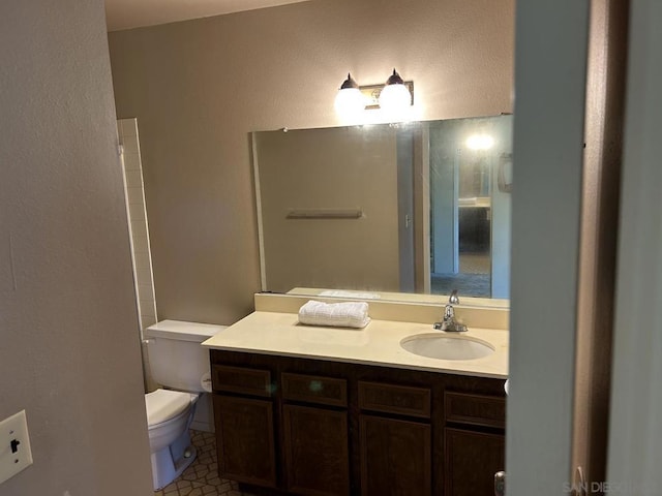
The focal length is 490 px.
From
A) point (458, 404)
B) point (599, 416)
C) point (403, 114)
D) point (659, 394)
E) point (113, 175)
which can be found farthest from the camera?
point (403, 114)

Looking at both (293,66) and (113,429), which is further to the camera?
(293,66)

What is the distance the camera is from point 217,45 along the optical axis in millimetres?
2523

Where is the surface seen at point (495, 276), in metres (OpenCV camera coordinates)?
(0.76, 0.13, 2.25)

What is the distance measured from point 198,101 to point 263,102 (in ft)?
1.28

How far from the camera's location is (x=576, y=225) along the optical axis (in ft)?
1.54

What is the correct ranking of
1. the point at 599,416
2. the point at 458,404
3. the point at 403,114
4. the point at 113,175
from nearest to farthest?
the point at 599,416
the point at 113,175
the point at 458,404
the point at 403,114

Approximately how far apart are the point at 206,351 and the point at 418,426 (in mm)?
1293

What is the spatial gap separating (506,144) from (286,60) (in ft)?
3.73

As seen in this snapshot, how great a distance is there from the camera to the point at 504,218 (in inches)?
87.0

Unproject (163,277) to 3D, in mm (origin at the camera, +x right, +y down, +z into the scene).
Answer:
(-999, 176, 2908)

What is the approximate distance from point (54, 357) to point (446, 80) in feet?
6.18

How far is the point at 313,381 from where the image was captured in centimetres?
207

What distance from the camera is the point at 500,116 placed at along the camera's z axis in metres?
2.13

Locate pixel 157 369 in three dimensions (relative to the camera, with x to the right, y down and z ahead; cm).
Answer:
(-100, 70, 281)

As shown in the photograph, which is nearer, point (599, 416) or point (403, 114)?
point (599, 416)

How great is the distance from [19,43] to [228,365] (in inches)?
62.8

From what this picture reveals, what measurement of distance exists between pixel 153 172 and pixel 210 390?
1273 millimetres

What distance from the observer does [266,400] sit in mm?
2172

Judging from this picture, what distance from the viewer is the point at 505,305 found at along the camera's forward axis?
7.35ft

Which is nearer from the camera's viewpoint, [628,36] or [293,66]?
[628,36]

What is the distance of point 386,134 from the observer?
234cm

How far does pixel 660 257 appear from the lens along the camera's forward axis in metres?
0.43
